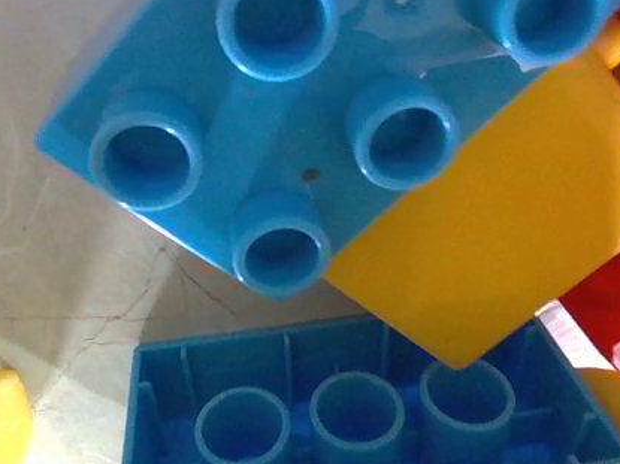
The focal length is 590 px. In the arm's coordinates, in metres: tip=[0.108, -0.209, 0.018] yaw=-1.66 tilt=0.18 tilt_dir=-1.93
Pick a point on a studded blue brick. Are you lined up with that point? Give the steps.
Studded blue brick: pixel (326, 44)
Spot straight below the gripper: (292, 401)
Offset right in the image ≈ -0.001 m
Offset up in the image ≈ 0.063 m
Image right, in the arm's axes = (cos(yaw), sin(yaw)) = (cos(-1.66), sin(-1.66)) = (-0.089, -0.996)
Image up, in the arm's axes = (-sin(yaw), cos(yaw)) = (0.996, -0.089)
Move = offset right × image right + offset up × image up = -0.001 × (-0.089, -0.996) + 0.063 × (0.996, -0.089) = (0.063, -0.005) m
Target = tip + move = (0.108, -0.209) + (0.063, -0.005) = (0.171, -0.214) m
Distance to move = √(0.063² + (-0.005)²) = 0.063 m
Lined up (within 0.02 m)? 0.063 ≥ 0.02, so no
